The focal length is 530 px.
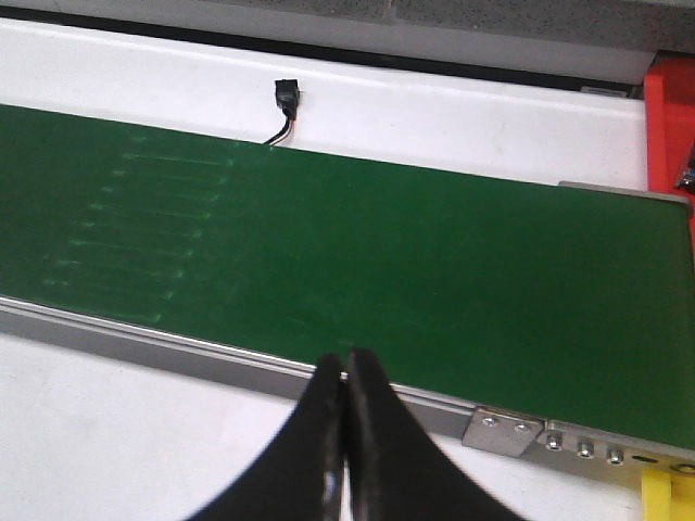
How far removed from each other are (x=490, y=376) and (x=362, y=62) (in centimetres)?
35.4

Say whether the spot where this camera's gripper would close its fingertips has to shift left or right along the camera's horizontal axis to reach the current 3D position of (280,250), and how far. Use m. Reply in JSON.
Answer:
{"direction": "left", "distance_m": 0.042}

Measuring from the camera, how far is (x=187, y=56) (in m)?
0.543

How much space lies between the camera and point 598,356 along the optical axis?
0.908 feet

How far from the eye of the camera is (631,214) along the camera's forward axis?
0.322 metres

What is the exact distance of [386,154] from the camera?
0.455m

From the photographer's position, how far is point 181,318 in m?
0.303

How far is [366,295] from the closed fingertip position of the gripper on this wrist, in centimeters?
18.8

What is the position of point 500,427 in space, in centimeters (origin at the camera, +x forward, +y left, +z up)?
(27.7, -8.0, -9.2)

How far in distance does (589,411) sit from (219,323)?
196mm

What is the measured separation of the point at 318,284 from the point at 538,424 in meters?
0.136

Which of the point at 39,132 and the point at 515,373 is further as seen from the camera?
the point at 39,132

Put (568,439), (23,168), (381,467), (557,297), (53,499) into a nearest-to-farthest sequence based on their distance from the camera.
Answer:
(381,467) < (568,439) < (557,297) < (53,499) < (23,168)

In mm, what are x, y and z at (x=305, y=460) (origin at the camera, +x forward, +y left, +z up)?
(73, 5, -29)

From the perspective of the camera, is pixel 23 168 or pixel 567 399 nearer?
pixel 567 399

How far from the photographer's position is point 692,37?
1.331 feet

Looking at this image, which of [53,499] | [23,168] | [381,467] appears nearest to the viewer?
[381,467]

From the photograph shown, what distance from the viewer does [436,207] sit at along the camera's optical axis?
1.097 feet

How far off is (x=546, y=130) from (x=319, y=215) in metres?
0.236

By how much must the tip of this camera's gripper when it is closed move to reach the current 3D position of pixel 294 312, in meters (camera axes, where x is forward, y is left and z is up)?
(0.185, 0.031, -0.004)

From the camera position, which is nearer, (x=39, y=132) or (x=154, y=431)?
(x=154, y=431)

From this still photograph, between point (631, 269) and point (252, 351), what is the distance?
21.6 cm

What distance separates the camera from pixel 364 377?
0.099 m

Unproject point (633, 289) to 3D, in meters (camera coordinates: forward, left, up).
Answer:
(0.296, -0.159, -0.023)

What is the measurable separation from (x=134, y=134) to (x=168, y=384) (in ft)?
0.584

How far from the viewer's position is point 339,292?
0.306 metres

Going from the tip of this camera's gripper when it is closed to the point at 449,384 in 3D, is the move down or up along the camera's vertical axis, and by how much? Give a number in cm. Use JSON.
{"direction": "down", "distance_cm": 3.8}
